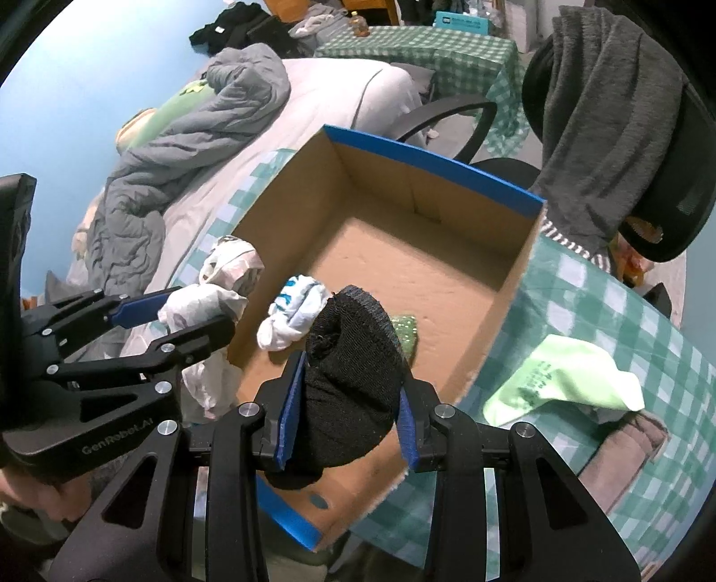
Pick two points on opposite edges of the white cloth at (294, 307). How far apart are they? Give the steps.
Physical span: about 9.0 cm
Endpoints: (267, 350), (314, 279)
Span in pixels = sqrt((314 - 267)^2 + (350 - 279)^2) = 85 px
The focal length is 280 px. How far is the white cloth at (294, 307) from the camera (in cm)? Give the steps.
Distance from the camera = focal length * physical span / span in pixels = 280 * 9.0 / 85 = 29.6 cm
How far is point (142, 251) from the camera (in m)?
0.821
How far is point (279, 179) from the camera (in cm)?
24.9
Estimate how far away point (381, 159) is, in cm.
24.4
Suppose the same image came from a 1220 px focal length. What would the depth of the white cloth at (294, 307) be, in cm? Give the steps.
Distance from the camera = focal length * physical span / span in pixels = 1220 * 9.0 / 85 = 129.2 cm
